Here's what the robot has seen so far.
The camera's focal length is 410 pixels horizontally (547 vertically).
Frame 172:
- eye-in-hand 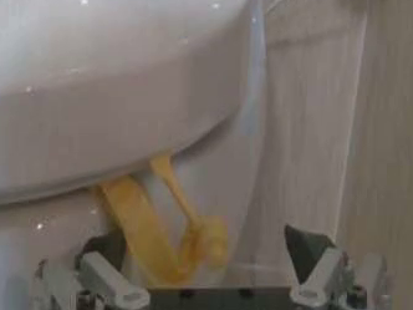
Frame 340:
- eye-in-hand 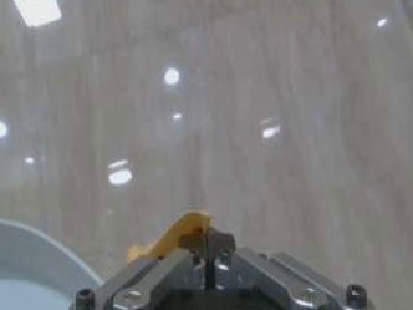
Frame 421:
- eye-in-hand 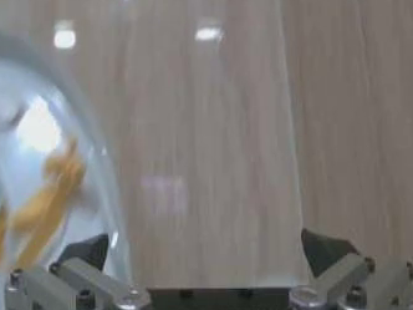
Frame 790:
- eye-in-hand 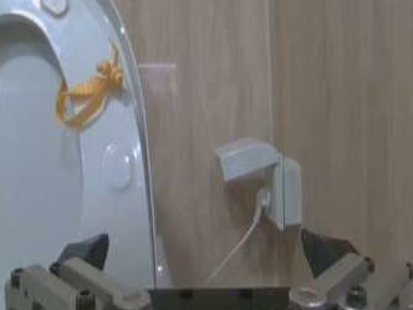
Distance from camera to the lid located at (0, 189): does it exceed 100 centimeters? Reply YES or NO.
NO
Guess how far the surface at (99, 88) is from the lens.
51.9 centimeters
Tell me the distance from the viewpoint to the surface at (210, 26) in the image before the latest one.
72.3 centimeters
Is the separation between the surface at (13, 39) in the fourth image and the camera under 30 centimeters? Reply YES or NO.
NO
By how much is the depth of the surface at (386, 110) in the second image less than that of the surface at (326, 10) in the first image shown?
18.9 centimeters
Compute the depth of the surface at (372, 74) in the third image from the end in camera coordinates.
58.1 centimeters
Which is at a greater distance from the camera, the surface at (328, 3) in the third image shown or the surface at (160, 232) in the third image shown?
The surface at (160, 232) in the third image shown
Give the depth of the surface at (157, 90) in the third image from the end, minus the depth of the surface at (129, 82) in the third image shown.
-11.8 centimeters
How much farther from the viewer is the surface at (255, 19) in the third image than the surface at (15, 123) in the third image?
34.4 centimeters
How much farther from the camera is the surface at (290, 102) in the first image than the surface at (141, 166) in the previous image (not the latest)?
11.3 centimeters
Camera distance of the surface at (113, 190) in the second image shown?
52.6 centimeters
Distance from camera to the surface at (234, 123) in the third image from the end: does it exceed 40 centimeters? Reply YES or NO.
YES
